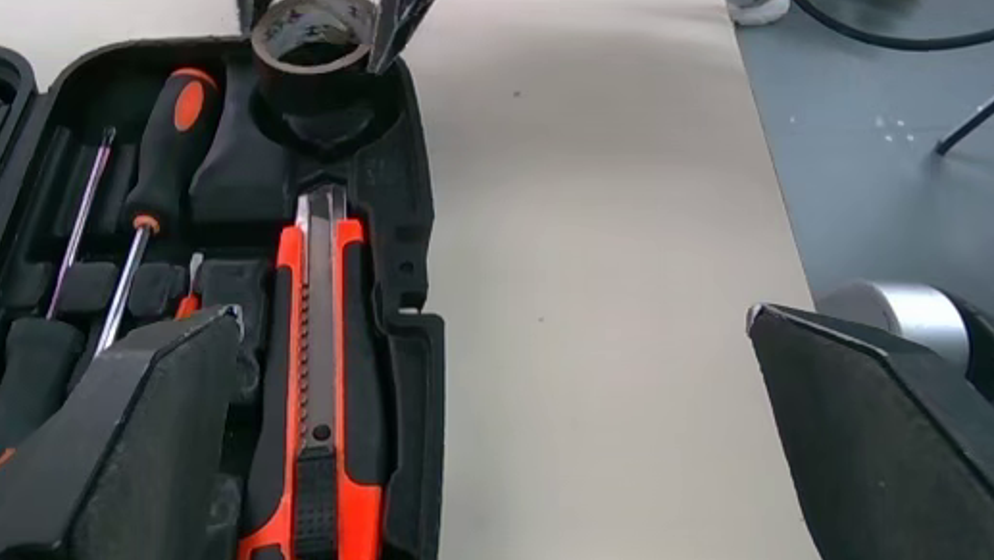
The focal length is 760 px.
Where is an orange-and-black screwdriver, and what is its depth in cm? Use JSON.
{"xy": [162, 183], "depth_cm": 26.2}
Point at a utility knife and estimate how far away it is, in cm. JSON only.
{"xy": [318, 395], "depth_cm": 22.0}
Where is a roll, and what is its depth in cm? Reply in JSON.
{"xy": [318, 39], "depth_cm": 29.0}
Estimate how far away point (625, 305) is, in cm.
26.7
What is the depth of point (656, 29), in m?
0.371
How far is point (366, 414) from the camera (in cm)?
21.6
